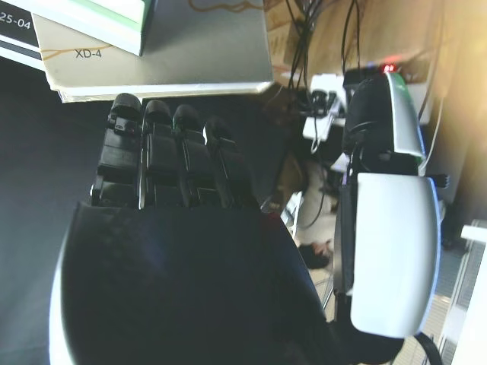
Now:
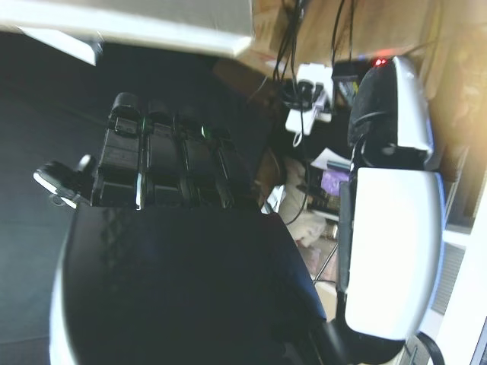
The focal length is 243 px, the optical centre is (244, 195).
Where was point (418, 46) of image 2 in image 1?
[423, 50]
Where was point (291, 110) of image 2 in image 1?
[308, 118]
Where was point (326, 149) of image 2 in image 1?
[343, 153]
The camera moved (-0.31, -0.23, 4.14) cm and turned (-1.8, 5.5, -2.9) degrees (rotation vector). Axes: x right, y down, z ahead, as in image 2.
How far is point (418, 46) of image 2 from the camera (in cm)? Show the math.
Same point in image 1: (423, 50)
Lens distortion: too large to triangulate
Depth ≈ 41.5 cm
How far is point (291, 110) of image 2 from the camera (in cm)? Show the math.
Same point in image 1: (308, 118)
Lens distortion: small
Without the rotation = (308, 118) rotated by (1.8, -5.5, 2.9) degrees = (288, 114)
Shift in y = 114 - 110 = 4 px, too small to triangulate
Depth ≈ 72.8 cm
